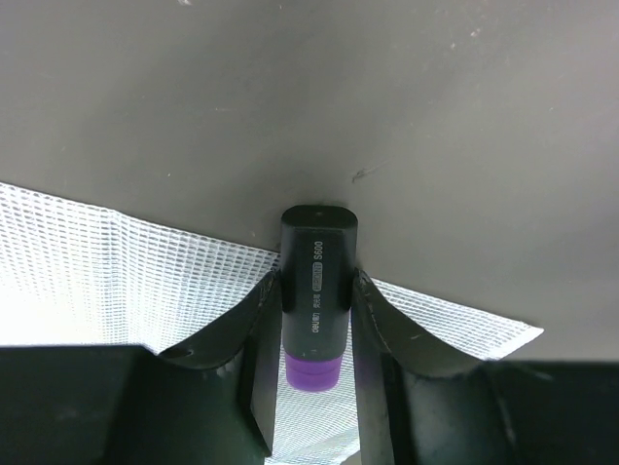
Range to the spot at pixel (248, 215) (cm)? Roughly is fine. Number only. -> 13
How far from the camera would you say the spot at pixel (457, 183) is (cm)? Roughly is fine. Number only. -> 12
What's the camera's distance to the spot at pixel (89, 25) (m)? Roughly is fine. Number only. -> 0.09
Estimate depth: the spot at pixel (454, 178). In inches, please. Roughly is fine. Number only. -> 4
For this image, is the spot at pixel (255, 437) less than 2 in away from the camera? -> No
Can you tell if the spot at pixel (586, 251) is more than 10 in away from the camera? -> No
